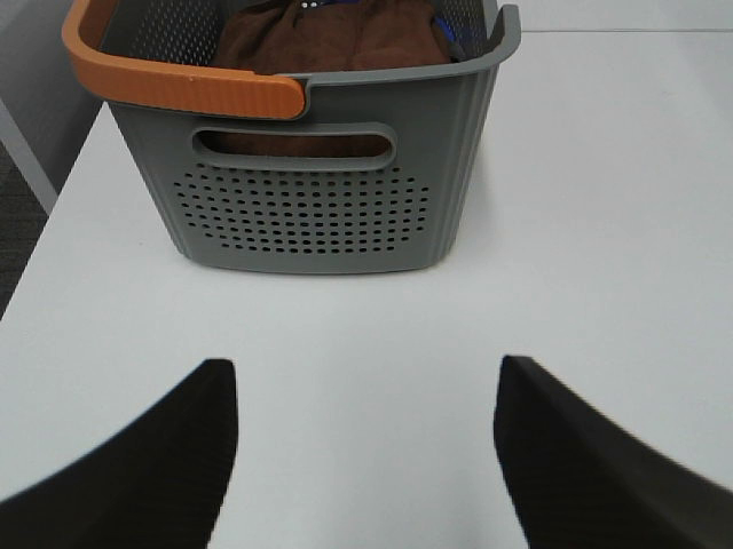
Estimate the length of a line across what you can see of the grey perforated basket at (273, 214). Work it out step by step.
Actual span ≈ 23.3 cm
Opposite edges: (163, 217), (485, 117)
Span in the image = √((485 − 163)² + (217 − 117)²) = 337 px
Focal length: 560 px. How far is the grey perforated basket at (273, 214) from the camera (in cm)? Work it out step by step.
Depth = focal length × actual span ÷ span in the image = 560 × 23.3 ÷ 337 = 38.7 cm
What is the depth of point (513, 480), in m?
0.110
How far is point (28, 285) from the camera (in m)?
0.441
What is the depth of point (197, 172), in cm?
35.9
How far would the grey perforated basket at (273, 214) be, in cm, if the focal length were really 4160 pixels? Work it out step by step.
Depth = focal length × actual span ÷ span in the image = 4160 × 23.3 ÷ 337 = 287.6 cm
